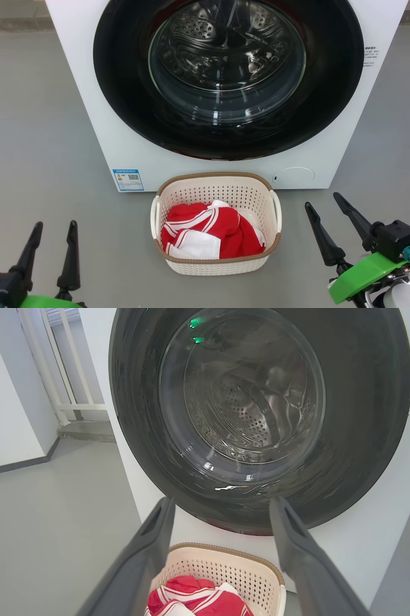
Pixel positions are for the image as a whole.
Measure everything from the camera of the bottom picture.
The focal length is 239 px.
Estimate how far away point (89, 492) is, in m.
1.055
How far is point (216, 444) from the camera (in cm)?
47.2
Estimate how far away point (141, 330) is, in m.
0.371
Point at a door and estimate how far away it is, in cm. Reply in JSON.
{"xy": [366, 387], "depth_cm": 27.3}
